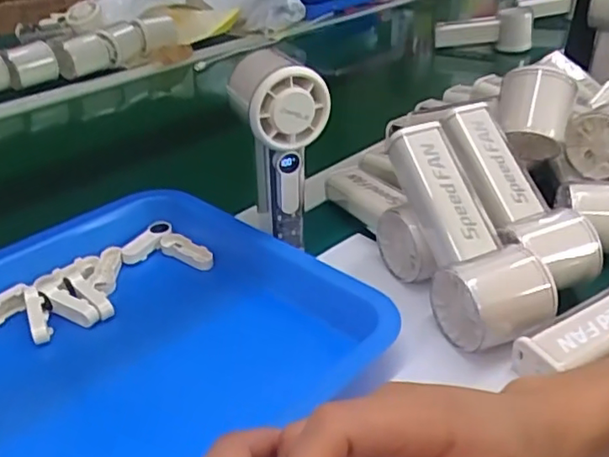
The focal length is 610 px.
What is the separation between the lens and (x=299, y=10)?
1082 mm

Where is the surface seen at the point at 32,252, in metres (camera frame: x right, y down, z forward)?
(-0.199, 0.018, 0.443)

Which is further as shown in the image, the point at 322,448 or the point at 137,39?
the point at 137,39

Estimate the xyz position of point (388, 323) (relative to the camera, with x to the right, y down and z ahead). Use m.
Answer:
(0.050, 0.056, 0.361)

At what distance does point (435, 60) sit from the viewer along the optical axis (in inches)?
39.89

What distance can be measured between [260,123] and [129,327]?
166mm

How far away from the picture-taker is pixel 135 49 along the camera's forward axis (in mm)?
957

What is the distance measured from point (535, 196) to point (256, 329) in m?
0.218

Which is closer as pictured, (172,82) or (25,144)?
(25,144)

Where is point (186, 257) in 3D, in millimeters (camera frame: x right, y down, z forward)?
(-92, 23, 471)

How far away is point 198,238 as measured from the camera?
1.579 feet

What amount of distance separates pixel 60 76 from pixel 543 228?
72.2cm

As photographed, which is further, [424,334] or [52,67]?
[52,67]

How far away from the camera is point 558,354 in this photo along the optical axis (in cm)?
34.8

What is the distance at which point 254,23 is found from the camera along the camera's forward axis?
1.072m

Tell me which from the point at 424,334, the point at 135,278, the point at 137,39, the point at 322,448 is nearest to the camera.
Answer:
the point at 322,448

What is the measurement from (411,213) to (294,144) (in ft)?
0.311

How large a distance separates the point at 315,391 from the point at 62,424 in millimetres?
152

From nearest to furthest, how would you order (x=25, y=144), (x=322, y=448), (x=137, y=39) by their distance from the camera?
(x=322, y=448)
(x=25, y=144)
(x=137, y=39)

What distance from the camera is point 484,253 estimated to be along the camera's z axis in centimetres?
38.2

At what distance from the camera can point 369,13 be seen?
1195 millimetres

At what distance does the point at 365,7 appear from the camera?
3.841ft

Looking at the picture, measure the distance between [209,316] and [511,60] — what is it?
784 mm
